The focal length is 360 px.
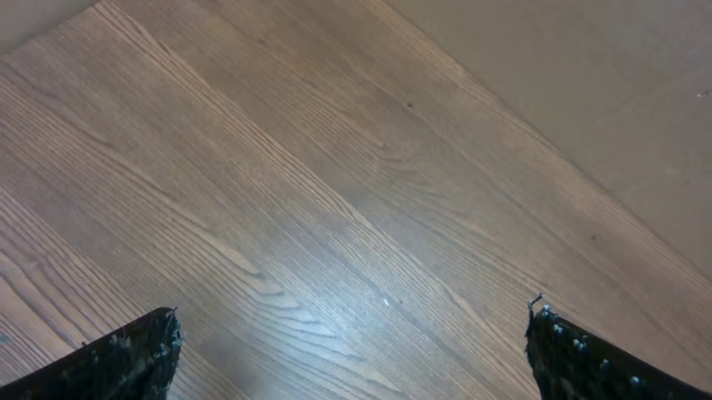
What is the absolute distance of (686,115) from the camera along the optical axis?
0.538 metres

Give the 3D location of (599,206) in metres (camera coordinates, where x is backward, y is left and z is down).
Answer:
(-0.693, -0.467, 0.010)

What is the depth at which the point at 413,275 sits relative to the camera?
54.8 cm

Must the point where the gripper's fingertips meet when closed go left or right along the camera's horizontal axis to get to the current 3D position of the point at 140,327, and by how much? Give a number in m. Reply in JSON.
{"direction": "left", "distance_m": 0.047}

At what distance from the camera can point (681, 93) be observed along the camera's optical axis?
1.715 feet

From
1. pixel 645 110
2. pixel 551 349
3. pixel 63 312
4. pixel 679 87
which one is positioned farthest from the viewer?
pixel 645 110

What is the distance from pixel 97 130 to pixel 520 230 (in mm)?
667

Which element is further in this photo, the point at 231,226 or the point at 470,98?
the point at 470,98

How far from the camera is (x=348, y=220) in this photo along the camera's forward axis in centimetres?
54.5

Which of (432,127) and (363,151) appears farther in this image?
(432,127)

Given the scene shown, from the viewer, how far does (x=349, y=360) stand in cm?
48.8

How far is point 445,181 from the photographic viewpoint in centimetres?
61.3

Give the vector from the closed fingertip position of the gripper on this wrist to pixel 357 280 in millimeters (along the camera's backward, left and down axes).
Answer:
(-427, -1, 81)

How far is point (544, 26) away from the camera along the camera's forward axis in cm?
56.7

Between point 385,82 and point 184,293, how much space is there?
1.513 ft

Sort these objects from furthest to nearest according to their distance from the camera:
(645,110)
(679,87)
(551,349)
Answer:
(645,110)
(679,87)
(551,349)

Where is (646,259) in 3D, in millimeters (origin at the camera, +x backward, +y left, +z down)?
(-687, -556, 112)

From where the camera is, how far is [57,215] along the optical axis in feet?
1.457

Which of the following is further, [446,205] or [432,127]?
[432,127]

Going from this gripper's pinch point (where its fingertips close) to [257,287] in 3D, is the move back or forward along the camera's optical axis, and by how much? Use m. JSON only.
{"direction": "forward", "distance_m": 0.388}

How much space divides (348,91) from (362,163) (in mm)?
132

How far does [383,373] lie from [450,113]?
0.449 meters

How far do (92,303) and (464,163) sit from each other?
576 millimetres

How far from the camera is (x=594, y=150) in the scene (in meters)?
0.666

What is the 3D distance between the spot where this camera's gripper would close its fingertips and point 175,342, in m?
0.048

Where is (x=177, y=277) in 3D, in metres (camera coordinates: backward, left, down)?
(-0.460, 0.230, 0.098)

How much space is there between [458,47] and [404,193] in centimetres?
32.1
